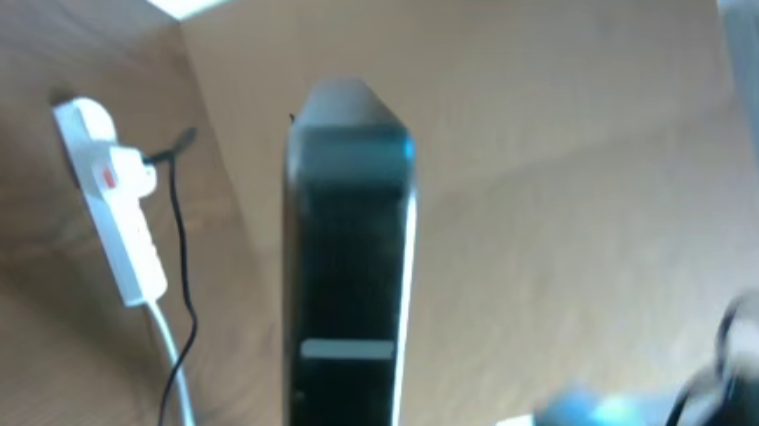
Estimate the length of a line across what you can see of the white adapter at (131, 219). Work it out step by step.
Physical size ≈ 20.8 cm
Endpoints: (86, 98), (161, 296)
Size in the image = √((161 - 86)² + (296 - 98)²) = 212 px
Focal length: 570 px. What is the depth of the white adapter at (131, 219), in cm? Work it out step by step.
Depth = focal length × physical size / size in the image = 570 × 20.8 / 212 = 55.9 cm
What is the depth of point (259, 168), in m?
0.977
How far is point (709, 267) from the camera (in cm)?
86.4
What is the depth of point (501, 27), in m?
0.872
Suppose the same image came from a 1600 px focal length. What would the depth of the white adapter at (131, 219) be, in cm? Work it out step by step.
Depth = focal length × physical size / size in the image = 1600 × 20.8 / 212 = 157.0 cm
